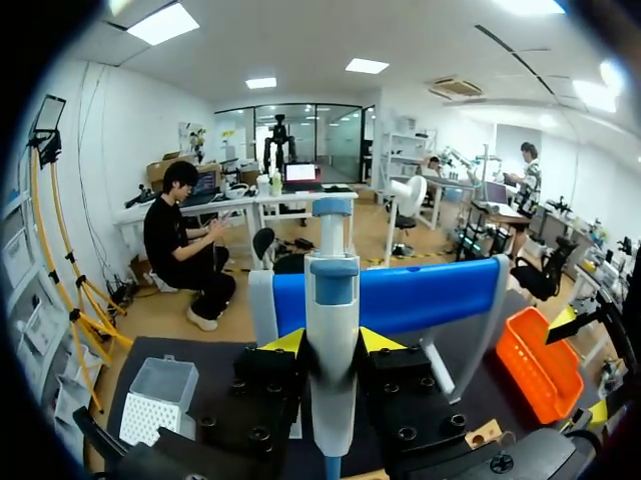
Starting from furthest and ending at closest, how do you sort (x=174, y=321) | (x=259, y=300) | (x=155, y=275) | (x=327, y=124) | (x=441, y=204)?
(x=327, y=124) > (x=441, y=204) > (x=155, y=275) > (x=174, y=321) > (x=259, y=300)

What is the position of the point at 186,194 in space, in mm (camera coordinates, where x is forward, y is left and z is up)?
(1087, 911, 354)

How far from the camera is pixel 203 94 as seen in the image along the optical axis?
3125 mm

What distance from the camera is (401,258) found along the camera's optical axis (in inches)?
88.22

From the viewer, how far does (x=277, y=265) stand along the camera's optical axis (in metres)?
1.39

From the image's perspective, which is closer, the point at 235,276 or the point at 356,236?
the point at 235,276

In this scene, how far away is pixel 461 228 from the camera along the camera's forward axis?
103.85 inches

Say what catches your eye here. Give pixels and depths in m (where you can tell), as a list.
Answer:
- pipette (332, 330): 0.082 m
- stand (421, 295): 0.195 m
- tip box (157, 397)

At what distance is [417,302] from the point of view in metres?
0.20

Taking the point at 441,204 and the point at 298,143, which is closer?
the point at 441,204

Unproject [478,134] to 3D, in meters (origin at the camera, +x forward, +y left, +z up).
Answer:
(4.065, -3.967, 3.130)

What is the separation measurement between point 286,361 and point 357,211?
3.66 meters

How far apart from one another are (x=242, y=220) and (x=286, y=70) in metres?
2.85

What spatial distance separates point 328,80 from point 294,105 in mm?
1463

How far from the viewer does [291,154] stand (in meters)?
2.77

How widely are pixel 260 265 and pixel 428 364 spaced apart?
1.91 metres

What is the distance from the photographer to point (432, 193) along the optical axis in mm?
3506

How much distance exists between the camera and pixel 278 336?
7.07 inches
